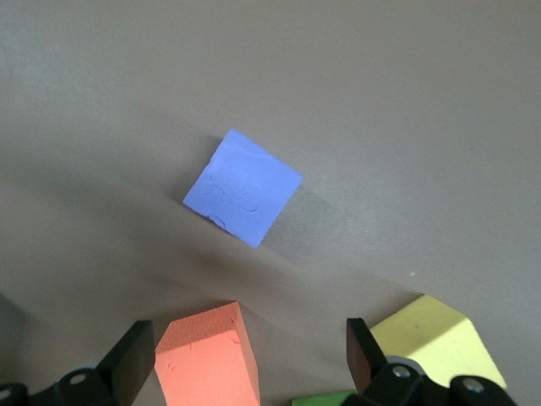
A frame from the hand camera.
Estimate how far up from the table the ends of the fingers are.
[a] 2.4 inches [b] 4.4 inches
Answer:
[b] 4.4 inches
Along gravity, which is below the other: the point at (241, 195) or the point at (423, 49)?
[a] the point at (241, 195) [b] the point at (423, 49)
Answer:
[b] the point at (423, 49)
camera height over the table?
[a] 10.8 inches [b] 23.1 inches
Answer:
[a] 10.8 inches
